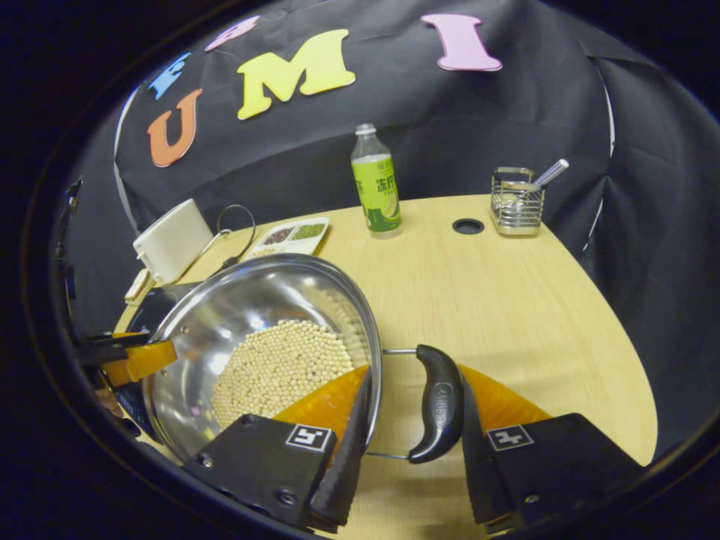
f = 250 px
Give me the depth of the point at [340, 329]. No need to be exact. Spell it out. twenty-one centimetres
How far does the point at [351, 358] lie from the point of view of this shot? No need to be exact. Spell it out. nineteen centimetres
How far is the point at [530, 146] from where the picture was taken? No need to be exact. Spell it out. forty-five centimetres
